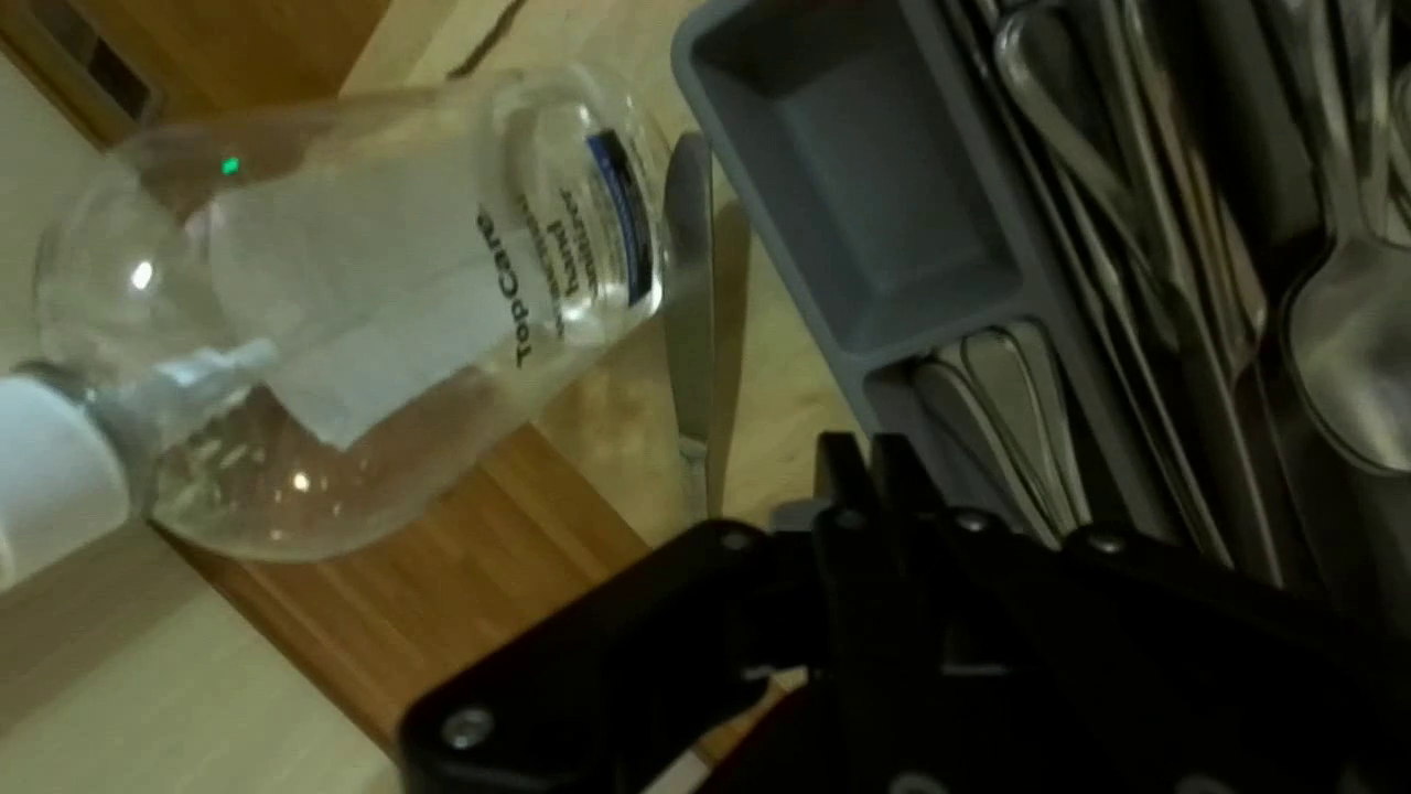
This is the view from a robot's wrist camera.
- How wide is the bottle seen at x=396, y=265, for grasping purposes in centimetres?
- About 10.1 cm.
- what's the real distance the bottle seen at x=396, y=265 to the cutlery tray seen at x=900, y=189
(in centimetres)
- I get 17.0 cm.
